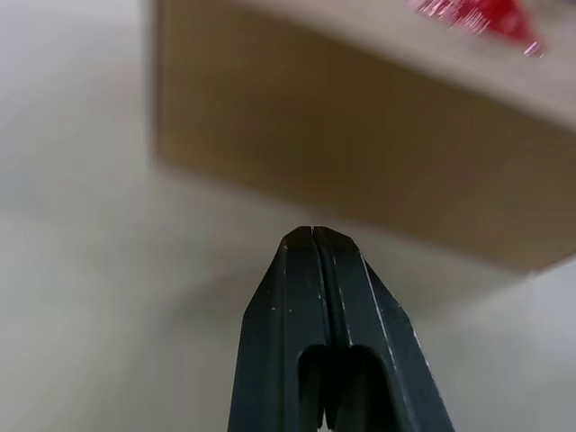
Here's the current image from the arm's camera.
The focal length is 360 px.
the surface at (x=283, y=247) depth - 0.078 metres
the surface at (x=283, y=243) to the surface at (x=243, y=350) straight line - 0.027 metres
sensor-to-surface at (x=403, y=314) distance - 0.062 metres
